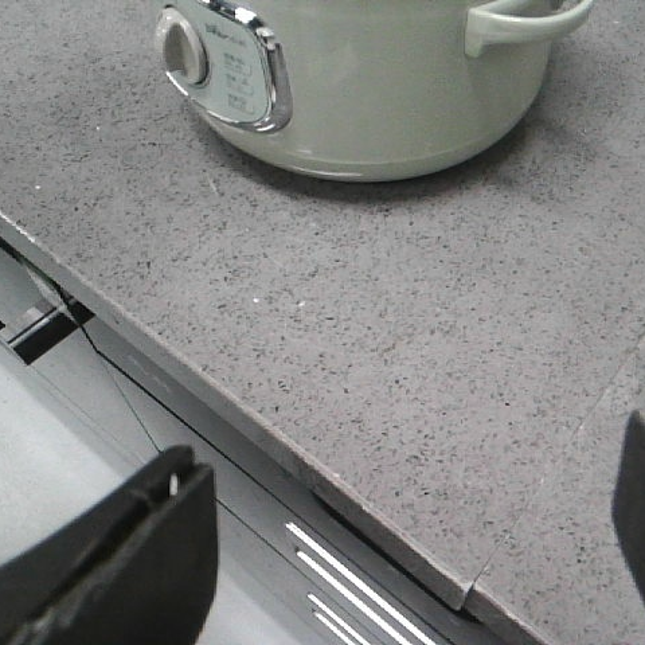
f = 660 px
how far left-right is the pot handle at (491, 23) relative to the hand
Right 3.8cm
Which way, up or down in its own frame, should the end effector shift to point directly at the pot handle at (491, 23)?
Up
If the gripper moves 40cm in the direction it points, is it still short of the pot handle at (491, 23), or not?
No
